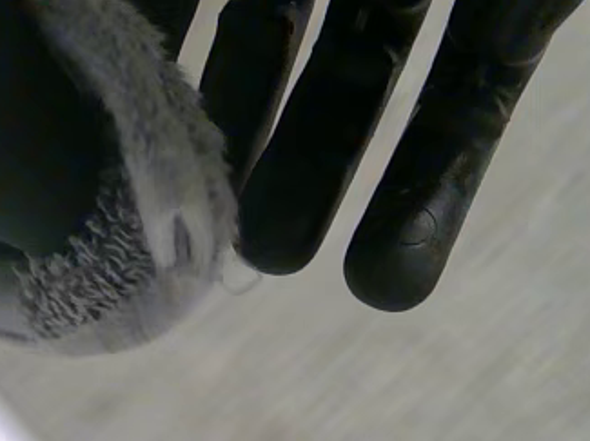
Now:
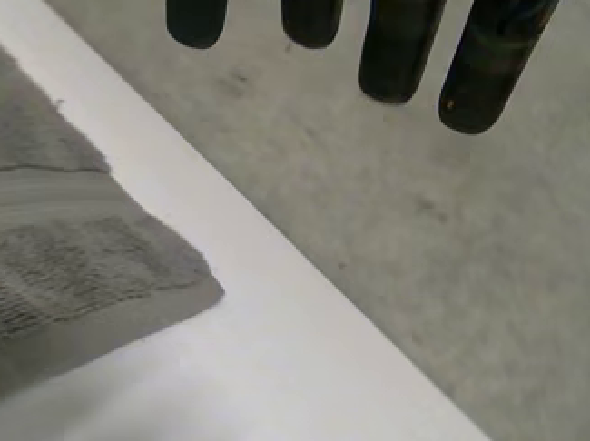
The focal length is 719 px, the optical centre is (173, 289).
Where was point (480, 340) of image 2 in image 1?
out of view
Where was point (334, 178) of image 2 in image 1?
out of view
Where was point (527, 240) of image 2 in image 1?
out of view
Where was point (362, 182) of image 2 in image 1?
out of view
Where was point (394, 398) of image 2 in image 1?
out of view
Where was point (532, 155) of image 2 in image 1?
out of view
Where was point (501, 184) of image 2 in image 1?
out of view
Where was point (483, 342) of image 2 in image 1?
out of view
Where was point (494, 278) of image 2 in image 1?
out of view
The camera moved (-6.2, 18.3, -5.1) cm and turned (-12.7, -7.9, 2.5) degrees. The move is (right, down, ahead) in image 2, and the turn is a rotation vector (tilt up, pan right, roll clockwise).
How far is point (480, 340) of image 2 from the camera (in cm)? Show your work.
Match in image 1: out of view, so can't triangulate
Estimated depth ≈ 63.6 cm
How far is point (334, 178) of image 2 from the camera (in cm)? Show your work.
Match in image 1: out of view, so can't triangulate
Estimated depth ≈ 65.3 cm
